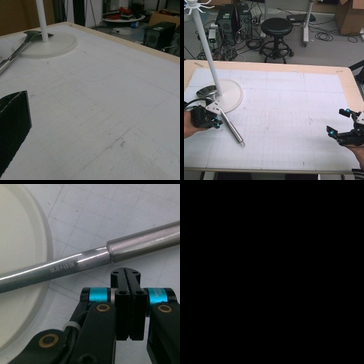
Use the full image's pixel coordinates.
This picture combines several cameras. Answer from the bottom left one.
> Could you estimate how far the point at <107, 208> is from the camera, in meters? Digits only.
0.16
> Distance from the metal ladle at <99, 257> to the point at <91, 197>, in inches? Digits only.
3
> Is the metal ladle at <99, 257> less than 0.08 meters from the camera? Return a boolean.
false
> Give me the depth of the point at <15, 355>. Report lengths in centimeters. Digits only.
16
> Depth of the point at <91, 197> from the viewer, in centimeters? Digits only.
17
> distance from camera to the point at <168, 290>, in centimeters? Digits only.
8
